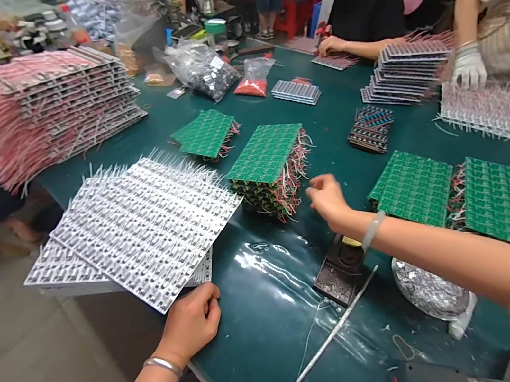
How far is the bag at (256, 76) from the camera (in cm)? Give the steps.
Edge pixels: (261, 56), (251, 95)
Real span ≈ 16.6 cm
Apparent span = √((261 − 251)² + (95 − 56)²) = 40 px
Focal length ≈ 220 px
Depth = focal length × real span / apparent span = 220 × 16.6 / 40 = 91.3 cm
